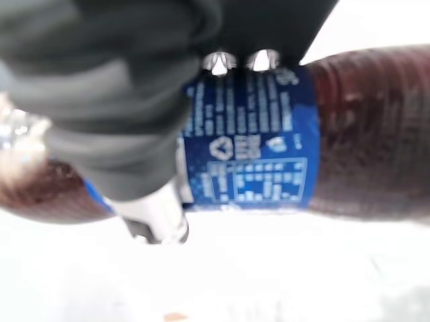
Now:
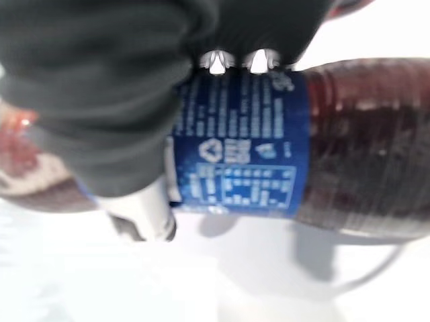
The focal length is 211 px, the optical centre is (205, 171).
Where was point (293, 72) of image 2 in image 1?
on the gripper
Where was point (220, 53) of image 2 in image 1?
on the gripper
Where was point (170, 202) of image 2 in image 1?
on the gripper
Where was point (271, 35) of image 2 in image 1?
on the gripper
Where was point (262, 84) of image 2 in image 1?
on the gripper
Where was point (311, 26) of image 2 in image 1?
on the gripper
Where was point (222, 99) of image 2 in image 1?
moved
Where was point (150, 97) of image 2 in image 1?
on the gripper
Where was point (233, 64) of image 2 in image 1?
on the gripper
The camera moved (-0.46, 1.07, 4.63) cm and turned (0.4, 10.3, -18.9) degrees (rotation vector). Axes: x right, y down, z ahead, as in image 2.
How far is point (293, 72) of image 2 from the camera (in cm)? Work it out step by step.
Same point in image 1: it moves with the camera, so can't triangulate
Depth ~ 7.4 cm
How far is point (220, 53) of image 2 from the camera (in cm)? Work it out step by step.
Same point in image 1: it moves with the camera, so can't triangulate
Depth ~ 7.4 cm
